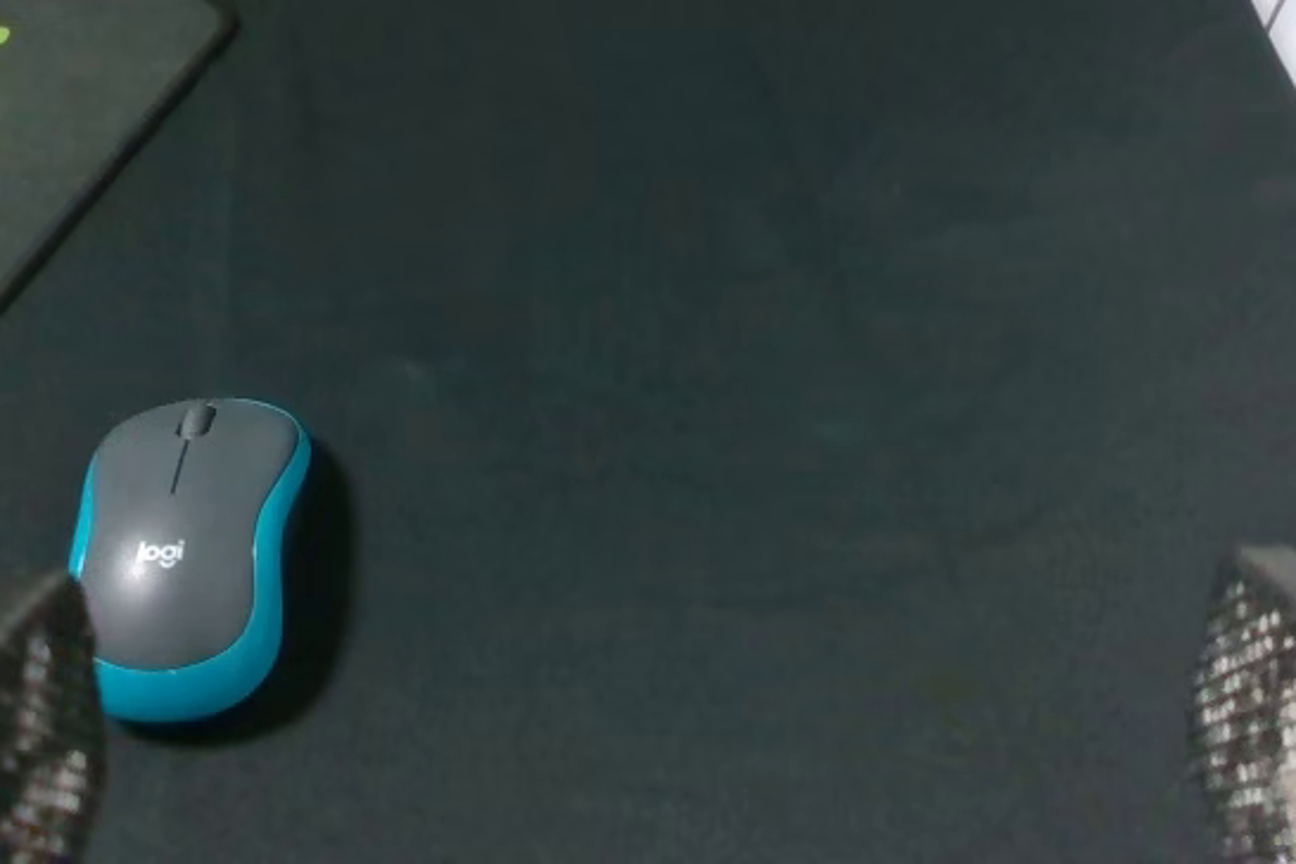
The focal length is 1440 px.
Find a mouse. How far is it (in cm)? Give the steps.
Position in the image: (195, 551)
Opposite edges: (155, 723), (207, 399)
Size in pixels = sqrt((207 - 155)^2 + (723 - 399)^2) = 328 px
True size: about 8.8 cm
Distance = focal length * true size / size in pixels = 1440 * 8.8 / 328 = 38.6 cm
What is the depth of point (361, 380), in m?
0.44
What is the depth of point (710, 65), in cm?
54.0
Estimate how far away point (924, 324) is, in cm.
46.2
